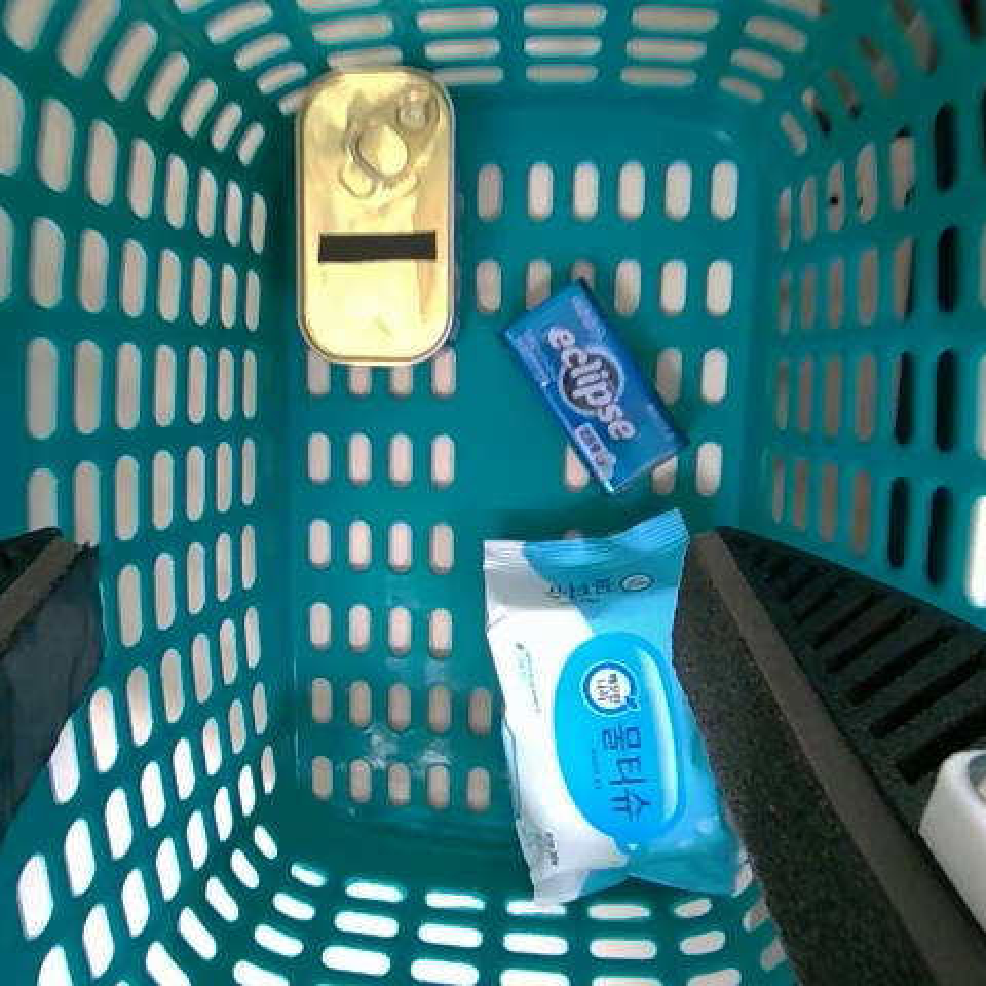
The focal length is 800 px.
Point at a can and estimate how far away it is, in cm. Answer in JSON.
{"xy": [376, 214], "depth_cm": 28.0}
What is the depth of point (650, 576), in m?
0.30
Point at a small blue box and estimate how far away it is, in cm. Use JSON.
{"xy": [598, 387], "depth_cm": 30.5}
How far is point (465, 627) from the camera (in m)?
0.35
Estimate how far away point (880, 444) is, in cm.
22.3
